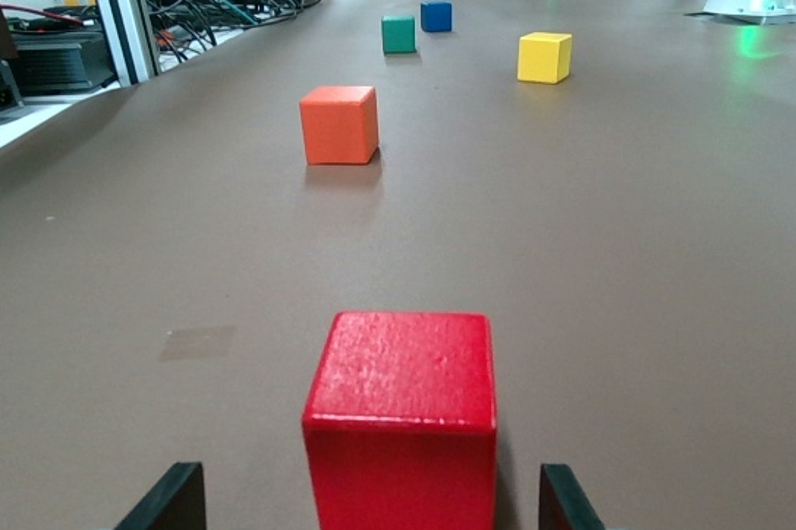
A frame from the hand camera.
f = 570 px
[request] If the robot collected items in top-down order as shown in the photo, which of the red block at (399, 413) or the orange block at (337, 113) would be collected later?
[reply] the red block
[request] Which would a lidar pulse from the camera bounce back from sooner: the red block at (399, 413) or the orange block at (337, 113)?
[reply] the red block
